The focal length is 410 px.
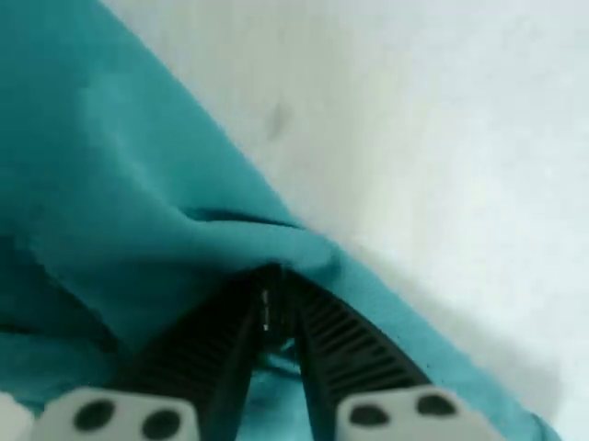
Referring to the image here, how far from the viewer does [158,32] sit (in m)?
0.101

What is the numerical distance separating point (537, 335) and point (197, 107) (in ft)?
0.392

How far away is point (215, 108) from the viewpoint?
0.348 ft

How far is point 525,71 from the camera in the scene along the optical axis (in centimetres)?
10.7

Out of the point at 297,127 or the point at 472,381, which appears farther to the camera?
the point at 472,381

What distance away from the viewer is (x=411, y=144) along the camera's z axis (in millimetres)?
111

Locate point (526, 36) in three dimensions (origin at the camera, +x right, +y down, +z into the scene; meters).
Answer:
(0.056, -0.047, 0.105)

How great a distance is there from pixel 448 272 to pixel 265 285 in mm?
53

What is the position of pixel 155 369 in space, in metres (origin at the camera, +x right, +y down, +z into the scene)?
(-0.031, 0.031, 0.088)

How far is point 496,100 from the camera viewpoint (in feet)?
0.358

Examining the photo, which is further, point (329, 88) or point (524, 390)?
point (524, 390)

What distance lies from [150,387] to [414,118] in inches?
3.49

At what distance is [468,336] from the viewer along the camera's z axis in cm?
12.7

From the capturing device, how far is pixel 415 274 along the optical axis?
12.1cm

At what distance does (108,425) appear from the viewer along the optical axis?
0.069 m

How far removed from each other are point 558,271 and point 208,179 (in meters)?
0.104

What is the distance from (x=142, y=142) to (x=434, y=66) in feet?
0.252

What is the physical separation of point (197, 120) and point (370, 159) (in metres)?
0.046

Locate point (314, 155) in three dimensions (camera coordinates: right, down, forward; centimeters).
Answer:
(0.3, -1.7, 11.0)

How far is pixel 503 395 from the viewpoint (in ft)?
0.430

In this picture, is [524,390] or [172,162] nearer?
[172,162]
